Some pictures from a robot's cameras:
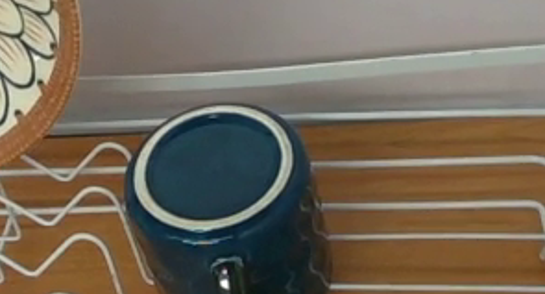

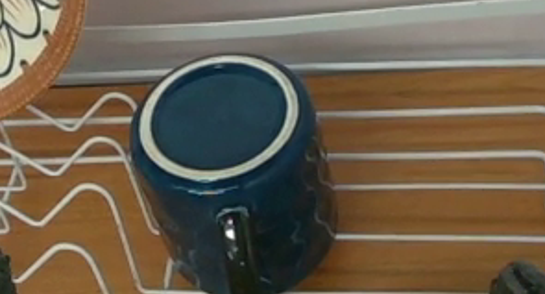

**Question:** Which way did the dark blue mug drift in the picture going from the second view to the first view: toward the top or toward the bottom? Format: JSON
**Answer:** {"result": "toward the bottom"}

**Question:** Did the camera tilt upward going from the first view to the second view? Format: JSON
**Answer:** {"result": "no"}

